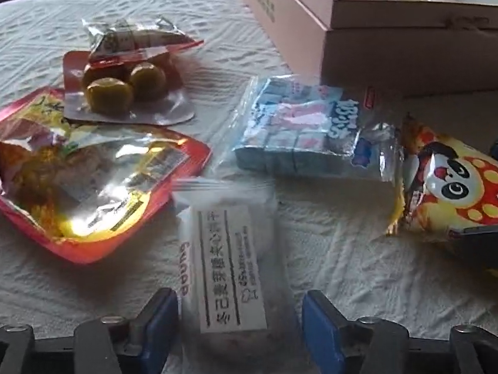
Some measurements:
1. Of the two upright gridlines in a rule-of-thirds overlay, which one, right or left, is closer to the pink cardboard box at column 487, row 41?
right
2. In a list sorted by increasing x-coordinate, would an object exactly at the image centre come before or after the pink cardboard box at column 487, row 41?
before
